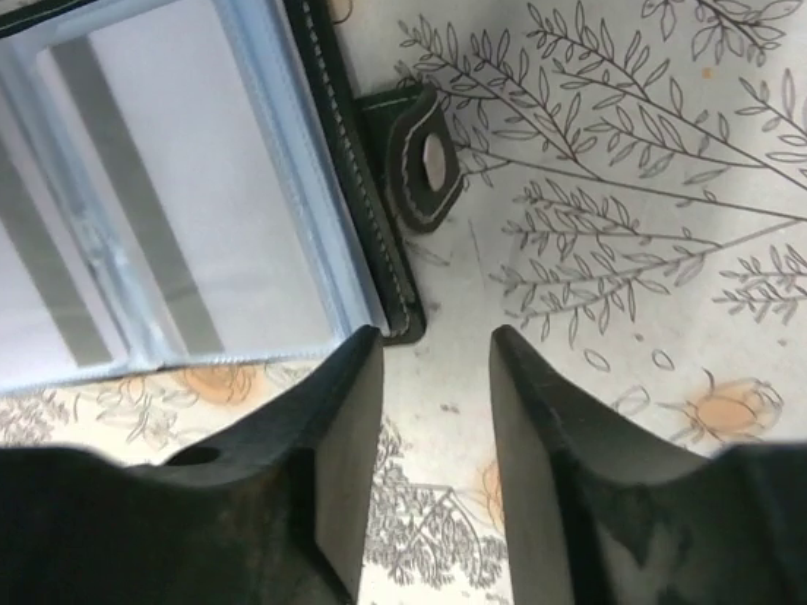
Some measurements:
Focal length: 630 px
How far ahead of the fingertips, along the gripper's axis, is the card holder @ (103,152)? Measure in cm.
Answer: 4 centimeters.
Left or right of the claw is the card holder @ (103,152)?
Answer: Left.
